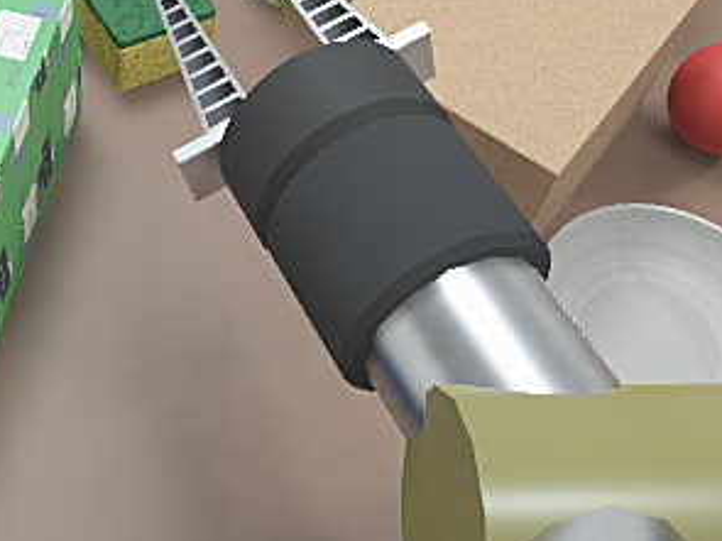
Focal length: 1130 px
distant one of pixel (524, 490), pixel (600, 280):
Pixel (600, 280)
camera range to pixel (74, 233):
54.8cm
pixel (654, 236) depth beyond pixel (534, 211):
7.8cm
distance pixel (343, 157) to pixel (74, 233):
26.3cm
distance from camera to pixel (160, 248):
55.3cm
